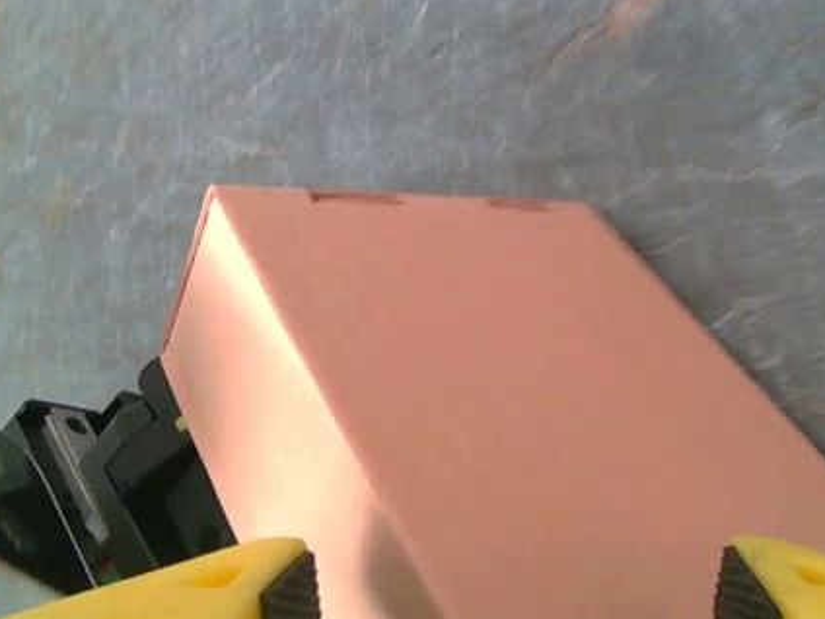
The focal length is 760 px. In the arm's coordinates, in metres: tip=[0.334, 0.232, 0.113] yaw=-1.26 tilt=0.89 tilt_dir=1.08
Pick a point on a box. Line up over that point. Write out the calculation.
Box: at (456, 394)
Spot straight below the gripper: (516, 571)
Offset right in the picture ≈ -0.019 m
Offset up in the picture ≈ 0.021 m
Picture right, in the arm's axes = (cos(yaw), sin(yaw)) = (cos(-1.26), sin(-1.26)) = (0.306, -0.952)
Picture up, in the arm's axes = (-sin(yaw), cos(yaw)) = (0.952, 0.306)
Move = offset right · picture right + offset up · picture up = -0.019 · (0.306, -0.952) + 0.021 · (0.952, 0.306) = (0.014, 0.025) m
New position = tip + move = (0.334, 0.232) + (0.014, 0.025) = (0.348, 0.257) m
Distance to move = √(0.014² + 0.025²) = 0.029 m
Already lined up (within 0.02 m)? 0.029 ≥ 0.02, so no
